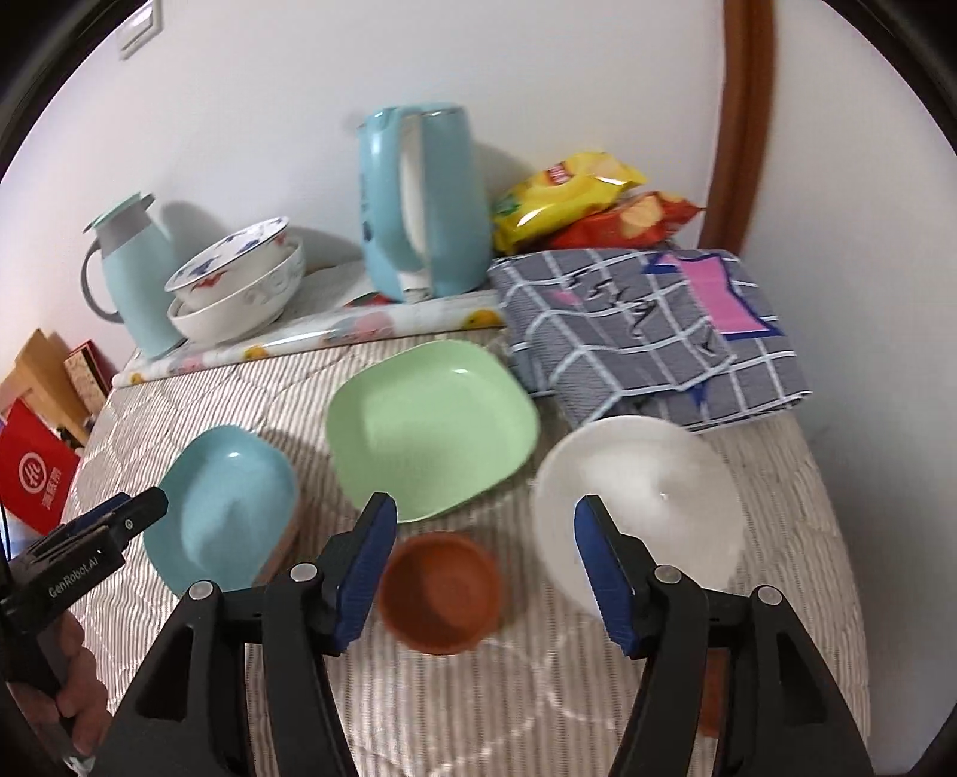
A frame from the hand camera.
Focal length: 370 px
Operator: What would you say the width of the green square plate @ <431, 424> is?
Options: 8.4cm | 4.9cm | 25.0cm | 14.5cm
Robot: 14.5cm
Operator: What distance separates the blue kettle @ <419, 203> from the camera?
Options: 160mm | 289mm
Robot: 289mm
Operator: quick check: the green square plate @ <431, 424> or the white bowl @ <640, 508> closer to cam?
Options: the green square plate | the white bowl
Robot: the white bowl
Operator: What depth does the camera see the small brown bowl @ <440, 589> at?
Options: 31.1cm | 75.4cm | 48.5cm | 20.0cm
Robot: 20.0cm
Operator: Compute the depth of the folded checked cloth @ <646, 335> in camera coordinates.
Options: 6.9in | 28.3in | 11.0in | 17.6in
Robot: 11.0in
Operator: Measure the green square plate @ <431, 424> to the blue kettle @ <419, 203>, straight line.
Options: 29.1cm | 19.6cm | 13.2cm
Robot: 19.6cm
